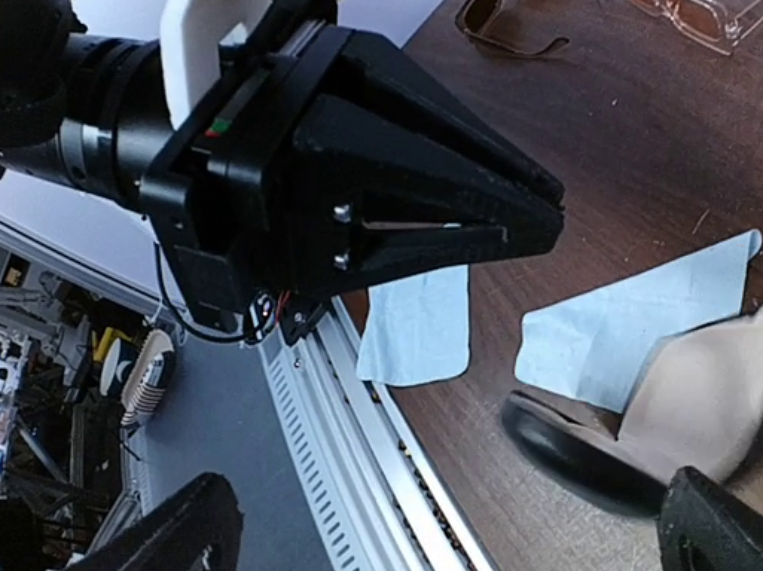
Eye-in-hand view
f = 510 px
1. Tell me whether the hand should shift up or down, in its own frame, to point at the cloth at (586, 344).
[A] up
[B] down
B
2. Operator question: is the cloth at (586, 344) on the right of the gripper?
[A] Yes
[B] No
A
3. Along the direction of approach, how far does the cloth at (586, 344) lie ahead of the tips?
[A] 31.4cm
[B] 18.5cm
B
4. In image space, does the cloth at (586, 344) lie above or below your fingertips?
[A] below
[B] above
B
